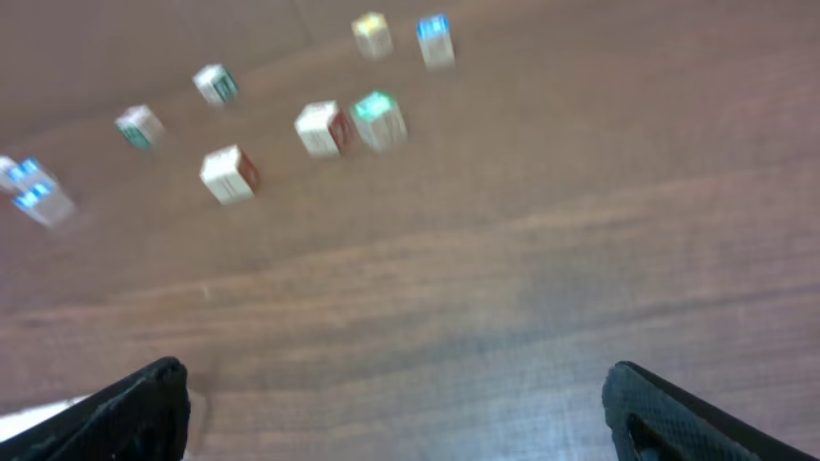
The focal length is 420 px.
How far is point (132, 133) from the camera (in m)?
0.479
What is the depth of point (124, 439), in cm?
7.3
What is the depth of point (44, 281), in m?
0.356
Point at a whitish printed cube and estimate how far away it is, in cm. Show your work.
Pixel: (228, 173)
Endpoints: (212, 154), (248, 198)
Span in pixels = √((248 - 212)² + (198 - 154)²) = 57 px
Physical span ≈ 4.8 cm
Depth = focal length × physical span / span in pixels = 420 × 4.8 / 57 = 35.4 cm
